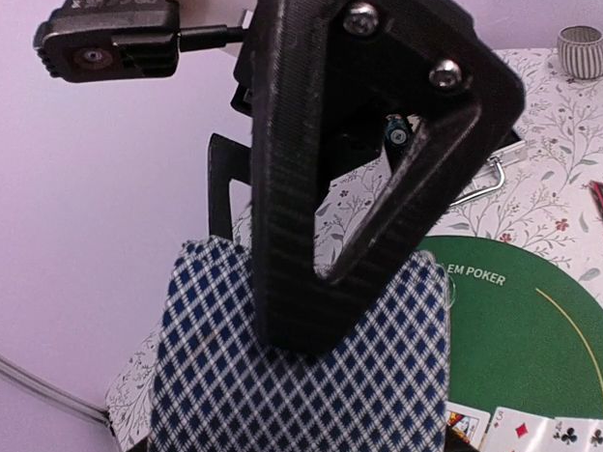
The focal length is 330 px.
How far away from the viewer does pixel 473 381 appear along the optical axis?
0.26 meters

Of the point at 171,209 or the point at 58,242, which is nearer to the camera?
the point at 58,242

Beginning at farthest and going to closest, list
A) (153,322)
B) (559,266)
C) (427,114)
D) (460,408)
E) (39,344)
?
(153,322), (39,344), (559,266), (460,408), (427,114)

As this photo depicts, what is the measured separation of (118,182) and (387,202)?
0.59 metres

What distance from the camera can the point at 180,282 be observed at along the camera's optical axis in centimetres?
6.4

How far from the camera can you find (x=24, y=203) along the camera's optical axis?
423 millimetres

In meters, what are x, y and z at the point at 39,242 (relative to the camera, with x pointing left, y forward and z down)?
(0.459, 0.450, 0.031)

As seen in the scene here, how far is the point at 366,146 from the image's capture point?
0.431 feet

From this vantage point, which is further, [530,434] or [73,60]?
[530,434]

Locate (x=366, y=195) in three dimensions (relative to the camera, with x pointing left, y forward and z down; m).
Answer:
(-0.105, 0.524, -0.049)

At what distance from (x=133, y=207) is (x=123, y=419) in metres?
0.41

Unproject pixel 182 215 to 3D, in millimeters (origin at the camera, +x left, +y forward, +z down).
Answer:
(236, 623, -20)

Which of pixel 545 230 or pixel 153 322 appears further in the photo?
pixel 153 322

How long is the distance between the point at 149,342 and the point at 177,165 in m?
0.36

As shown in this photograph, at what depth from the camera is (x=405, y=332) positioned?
0.199 ft

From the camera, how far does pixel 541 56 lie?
49.2cm

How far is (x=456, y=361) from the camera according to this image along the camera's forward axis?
28.5 cm

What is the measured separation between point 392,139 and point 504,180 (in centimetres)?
21.0

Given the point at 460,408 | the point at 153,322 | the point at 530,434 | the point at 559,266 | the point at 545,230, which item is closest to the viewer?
the point at 530,434

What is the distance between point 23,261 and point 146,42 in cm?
56.9

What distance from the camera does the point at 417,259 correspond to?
0.07 metres

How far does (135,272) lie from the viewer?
1.903 ft

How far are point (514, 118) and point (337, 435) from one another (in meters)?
0.08
